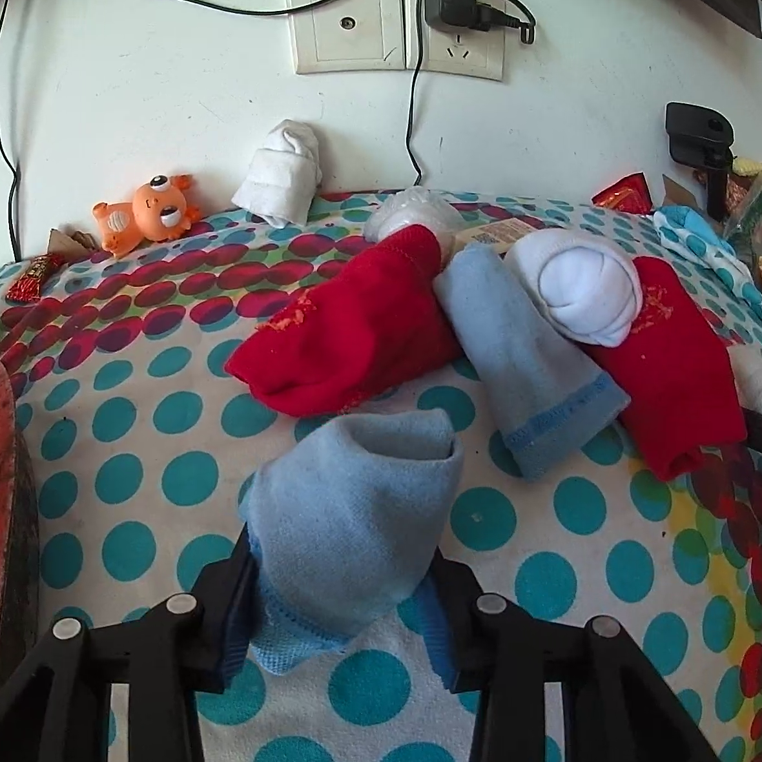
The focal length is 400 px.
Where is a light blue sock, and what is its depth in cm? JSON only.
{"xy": [358, 525], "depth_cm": 8.1}
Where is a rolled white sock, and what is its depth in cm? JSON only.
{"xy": [281, 170], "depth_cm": 23.8}
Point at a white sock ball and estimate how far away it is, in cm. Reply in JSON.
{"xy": [587, 287], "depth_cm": 12.6}
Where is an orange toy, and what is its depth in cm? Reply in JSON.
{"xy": [148, 212], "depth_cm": 25.1}
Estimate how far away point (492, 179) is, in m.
0.300
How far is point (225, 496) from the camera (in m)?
0.143
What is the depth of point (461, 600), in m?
0.077
